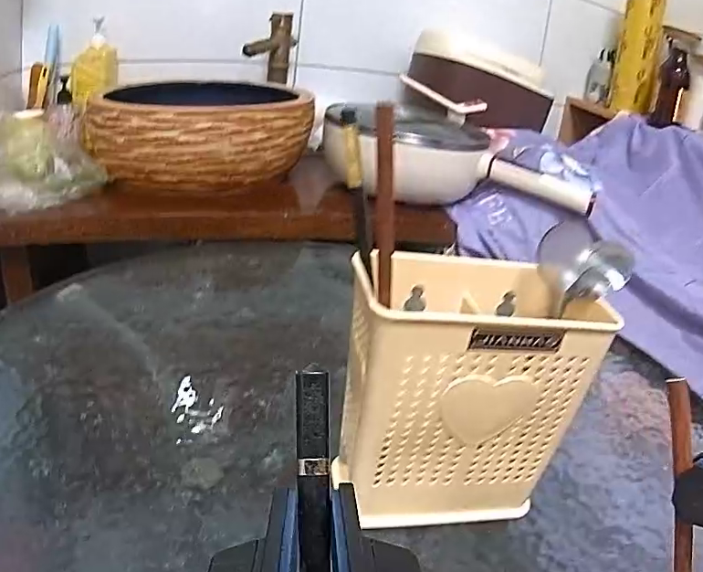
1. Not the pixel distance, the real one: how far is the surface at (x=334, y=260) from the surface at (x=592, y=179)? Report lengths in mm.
511 millimeters
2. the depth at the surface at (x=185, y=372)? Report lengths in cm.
45 centimeters
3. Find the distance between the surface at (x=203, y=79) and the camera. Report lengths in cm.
104 centimeters
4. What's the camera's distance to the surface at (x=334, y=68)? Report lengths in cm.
117 centimeters
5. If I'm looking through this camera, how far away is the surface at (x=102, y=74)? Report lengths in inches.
39 inches
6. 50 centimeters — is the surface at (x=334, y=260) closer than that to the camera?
no
